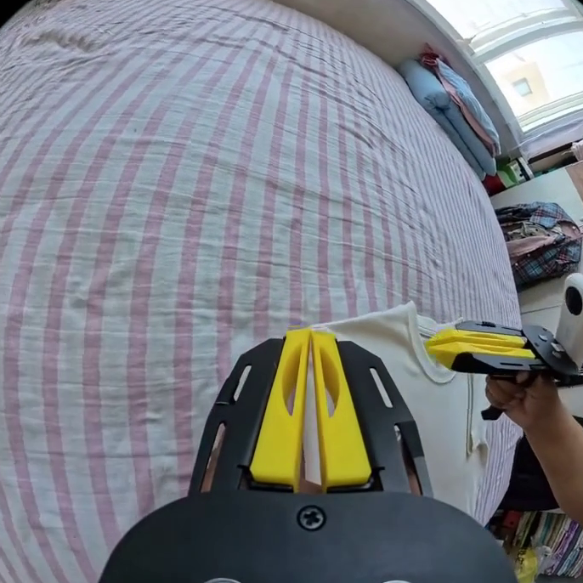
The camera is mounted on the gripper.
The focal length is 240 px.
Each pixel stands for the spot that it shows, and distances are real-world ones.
* **dist the spot at (464, 166) to the spot at (293, 288):** 1.293 meters
* **the spot at (441, 190) depth beyond the spot at (134, 300):** 0.459 meters
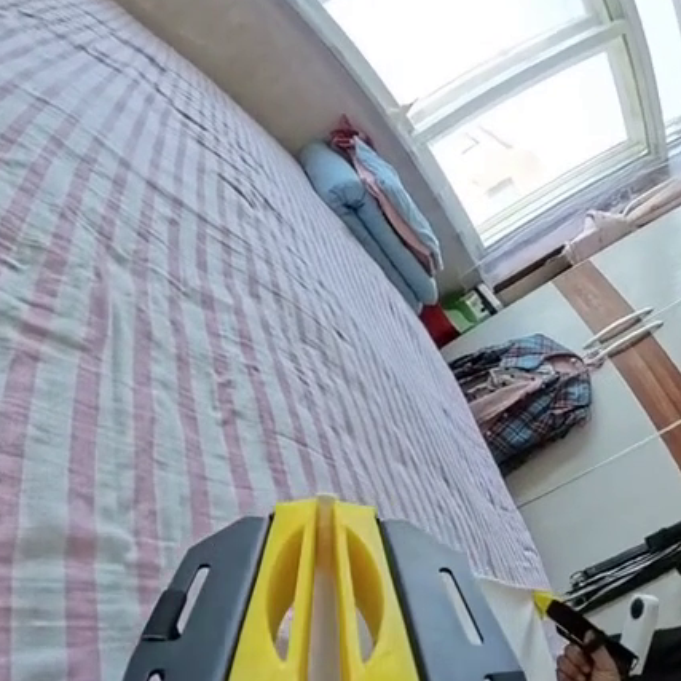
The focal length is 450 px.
* **dist the spot at (477, 383) to the spot at (611, 169):** 2.208 meters
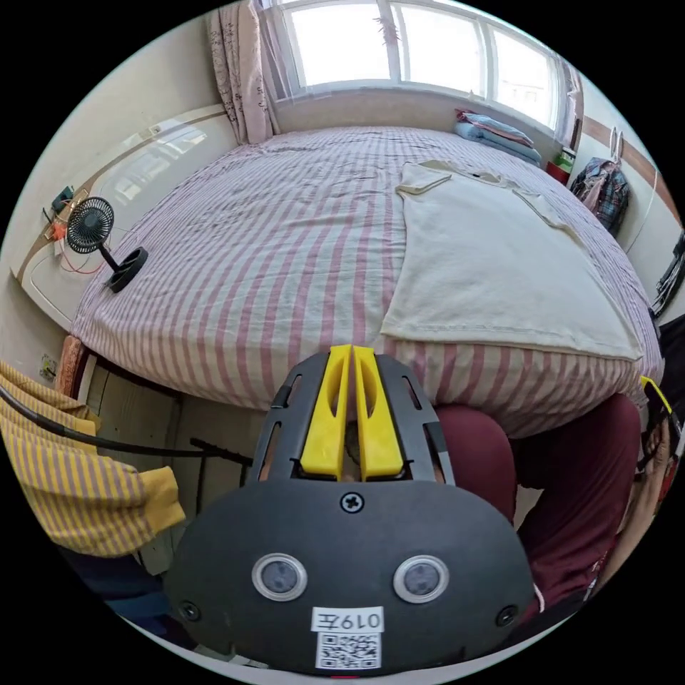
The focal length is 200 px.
* **dist the spot at (518, 418) to the spot at (242, 377):** 0.493 meters
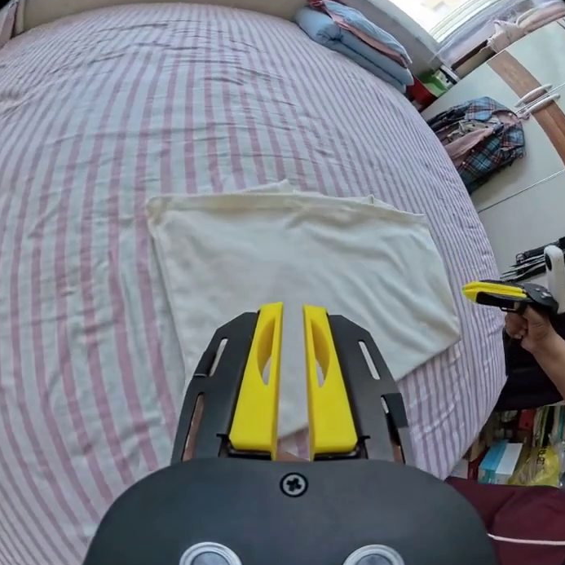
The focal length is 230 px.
* **dist the spot at (333, 167) to the spot at (276, 159):** 0.152 meters
